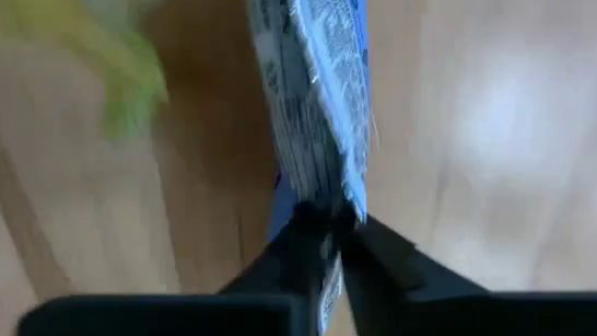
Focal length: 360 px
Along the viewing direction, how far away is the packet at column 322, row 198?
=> 0.092 m
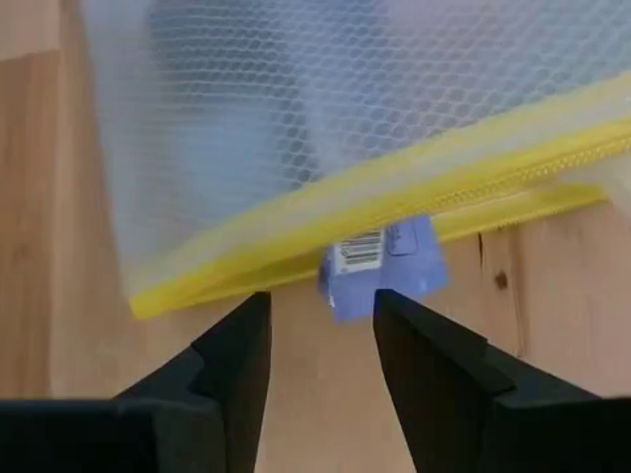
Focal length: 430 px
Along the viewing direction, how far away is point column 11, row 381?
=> 0.165 m
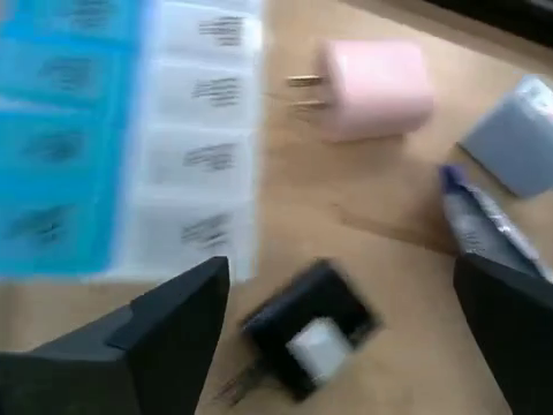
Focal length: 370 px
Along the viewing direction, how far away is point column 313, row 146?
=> 0.165 m
